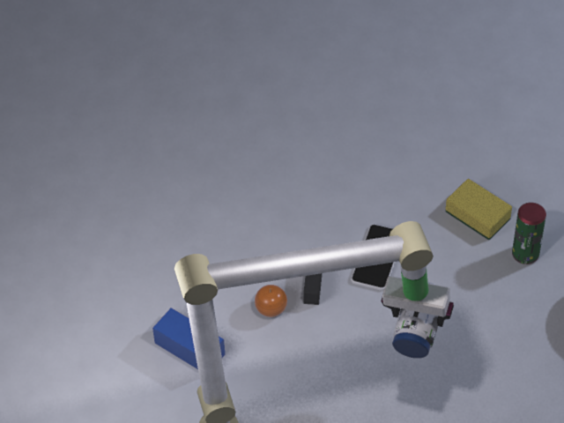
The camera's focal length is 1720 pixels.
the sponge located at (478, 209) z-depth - 3.33 metres
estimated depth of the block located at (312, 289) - 3.22 metres
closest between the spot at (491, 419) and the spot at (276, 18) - the spot at (491, 419)
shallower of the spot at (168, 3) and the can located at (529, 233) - the can located at (529, 233)
